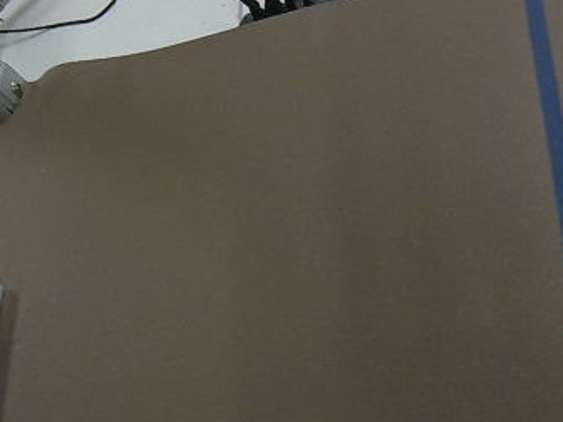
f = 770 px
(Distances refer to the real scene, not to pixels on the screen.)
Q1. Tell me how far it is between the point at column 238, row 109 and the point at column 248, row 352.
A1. Around 16.5 cm

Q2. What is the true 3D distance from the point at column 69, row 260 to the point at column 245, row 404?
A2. Around 16.3 cm

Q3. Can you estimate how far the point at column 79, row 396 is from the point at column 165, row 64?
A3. Around 23.5 cm

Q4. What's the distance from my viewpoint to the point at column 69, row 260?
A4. Around 48.9 cm

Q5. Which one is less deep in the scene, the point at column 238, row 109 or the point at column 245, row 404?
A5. The point at column 245, row 404

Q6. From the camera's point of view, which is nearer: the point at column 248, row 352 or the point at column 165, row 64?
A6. The point at column 248, row 352

